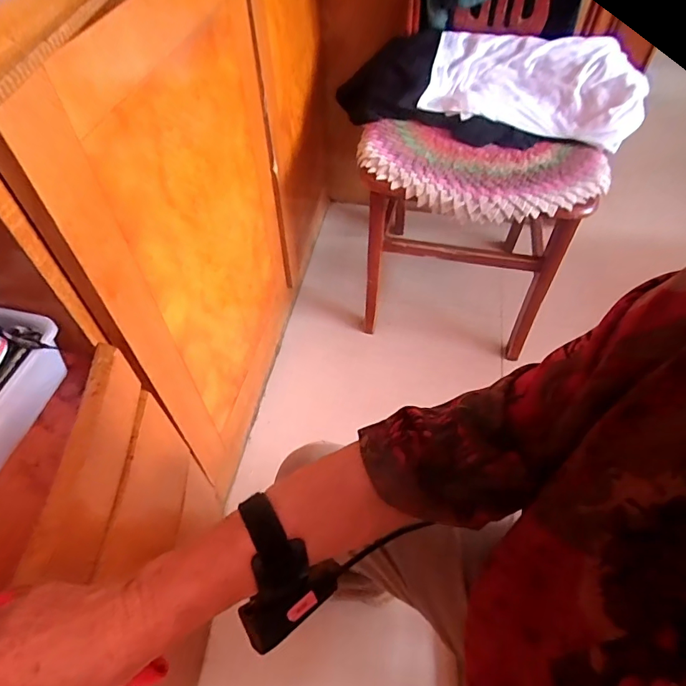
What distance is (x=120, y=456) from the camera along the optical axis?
0.462 meters

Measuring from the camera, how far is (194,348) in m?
0.627

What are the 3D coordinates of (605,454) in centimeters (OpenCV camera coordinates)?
(12.0, 5.1, 21.6)

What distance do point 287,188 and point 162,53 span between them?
24.91 inches

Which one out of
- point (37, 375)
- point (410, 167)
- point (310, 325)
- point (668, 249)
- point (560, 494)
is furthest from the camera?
point (668, 249)

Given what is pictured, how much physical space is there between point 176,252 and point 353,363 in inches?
22.03

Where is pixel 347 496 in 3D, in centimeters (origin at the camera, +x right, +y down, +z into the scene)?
(0.3, 10.8, 33.2)

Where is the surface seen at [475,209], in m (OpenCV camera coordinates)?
(0.199, -0.200, 0.711)

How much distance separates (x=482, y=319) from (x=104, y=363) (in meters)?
0.805

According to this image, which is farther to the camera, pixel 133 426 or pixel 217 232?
pixel 217 232

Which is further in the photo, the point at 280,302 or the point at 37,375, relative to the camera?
the point at 280,302

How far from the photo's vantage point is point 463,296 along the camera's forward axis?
105.7 centimetres

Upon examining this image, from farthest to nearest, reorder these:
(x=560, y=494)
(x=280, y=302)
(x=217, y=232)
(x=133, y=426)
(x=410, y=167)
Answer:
(x=280, y=302), (x=410, y=167), (x=217, y=232), (x=133, y=426), (x=560, y=494)

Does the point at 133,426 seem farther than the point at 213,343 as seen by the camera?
No

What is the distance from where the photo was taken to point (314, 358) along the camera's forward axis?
1.041 meters

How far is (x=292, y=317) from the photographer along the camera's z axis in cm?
105.7

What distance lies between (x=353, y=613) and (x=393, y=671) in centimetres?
10.0

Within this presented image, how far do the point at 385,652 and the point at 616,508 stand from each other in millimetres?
671

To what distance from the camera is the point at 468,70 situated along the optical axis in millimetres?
786

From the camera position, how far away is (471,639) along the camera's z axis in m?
0.329

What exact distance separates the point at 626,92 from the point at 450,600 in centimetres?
76.5

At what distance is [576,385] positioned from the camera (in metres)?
0.238

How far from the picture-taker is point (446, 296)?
1061mm
